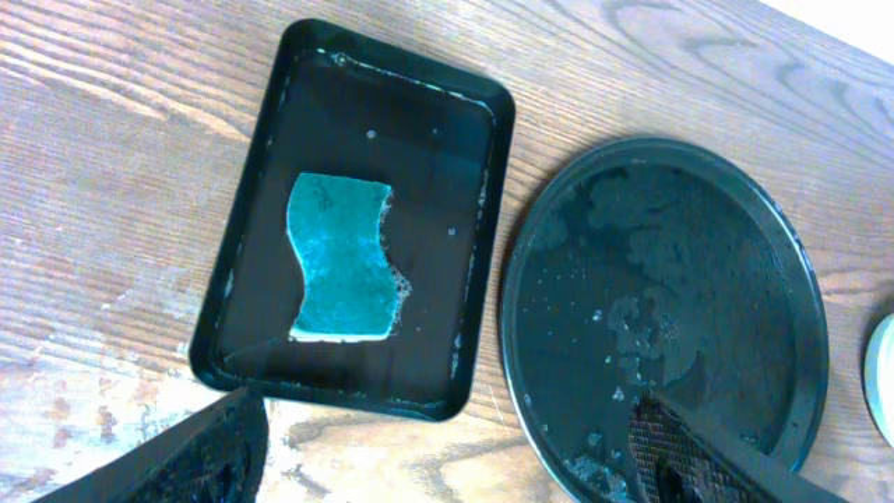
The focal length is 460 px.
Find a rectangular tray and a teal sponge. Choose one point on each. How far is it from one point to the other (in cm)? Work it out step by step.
Rectangular tray: at (419, 370), depth ≈ 34.9 cm
Teal sponge: at (340, 257), depth ≈ 32.3 cm
Offset across the image ≈ 10.3 cm
Depth offset = 34.9 - 32.3 = 2.6 cm
Total distance = √(offset across the image² + depth offset²) = √(10.3² + 2.6²) = 10.6 cm
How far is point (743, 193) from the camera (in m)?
0.46
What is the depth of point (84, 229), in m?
0.30
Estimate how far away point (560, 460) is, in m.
0.37
